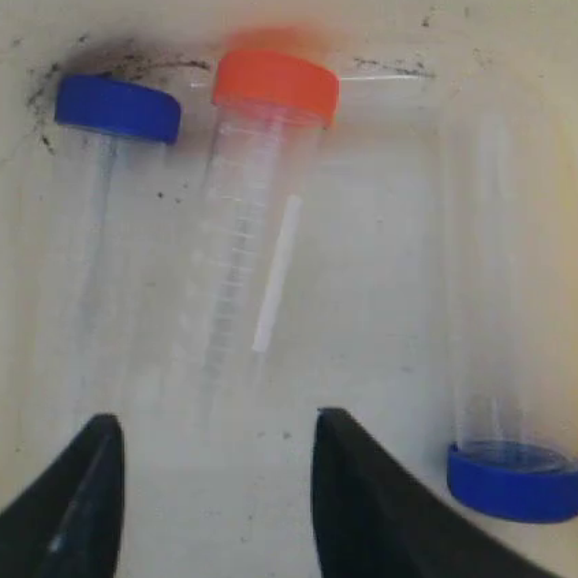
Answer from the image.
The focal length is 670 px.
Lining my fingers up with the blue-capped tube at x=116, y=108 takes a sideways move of 0.026 metres to the left.
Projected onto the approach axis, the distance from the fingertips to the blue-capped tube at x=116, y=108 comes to 0.088 metres.
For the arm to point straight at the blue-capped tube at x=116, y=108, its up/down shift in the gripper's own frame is 0.052 metres up.
